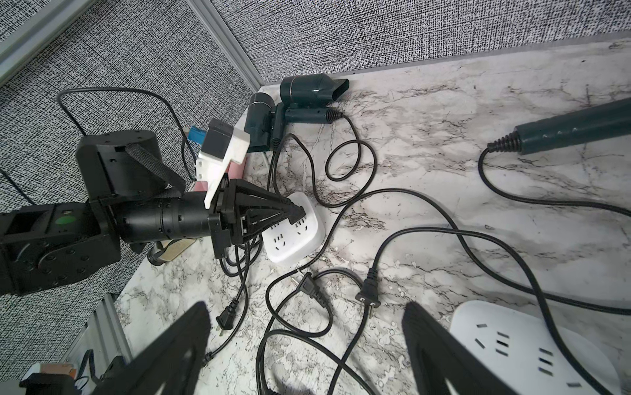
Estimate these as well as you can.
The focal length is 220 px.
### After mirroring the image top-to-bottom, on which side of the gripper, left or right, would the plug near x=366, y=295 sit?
right

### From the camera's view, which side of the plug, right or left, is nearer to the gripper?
left

